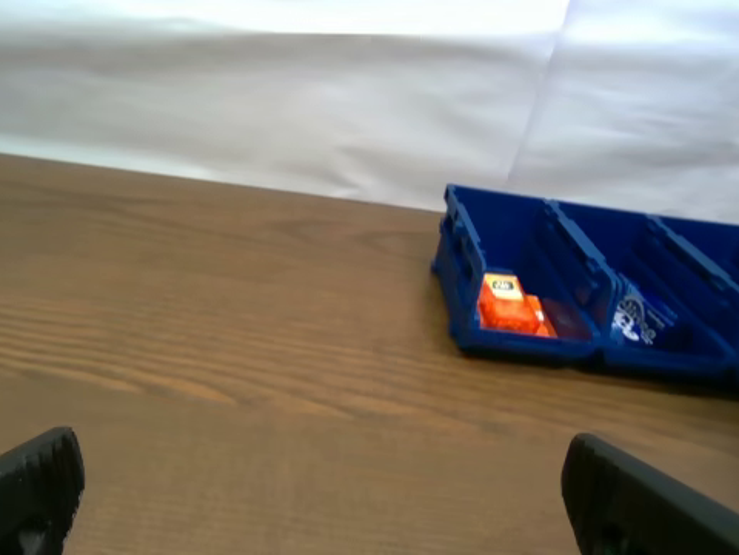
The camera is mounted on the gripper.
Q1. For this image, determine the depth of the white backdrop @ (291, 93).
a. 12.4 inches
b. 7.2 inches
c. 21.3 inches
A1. c.

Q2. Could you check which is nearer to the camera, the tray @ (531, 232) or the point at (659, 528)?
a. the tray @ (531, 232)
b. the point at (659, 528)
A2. b.

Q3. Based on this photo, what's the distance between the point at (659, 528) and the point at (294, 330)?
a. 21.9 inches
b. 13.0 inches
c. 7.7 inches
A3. b.

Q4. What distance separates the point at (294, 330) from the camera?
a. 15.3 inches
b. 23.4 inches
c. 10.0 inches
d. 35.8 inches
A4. a.

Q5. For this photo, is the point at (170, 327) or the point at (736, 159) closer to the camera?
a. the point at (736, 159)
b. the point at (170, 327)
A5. b.

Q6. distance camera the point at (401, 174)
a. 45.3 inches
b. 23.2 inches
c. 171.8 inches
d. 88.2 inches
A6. b.

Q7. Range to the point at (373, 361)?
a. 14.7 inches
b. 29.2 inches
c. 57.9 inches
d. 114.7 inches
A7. a.

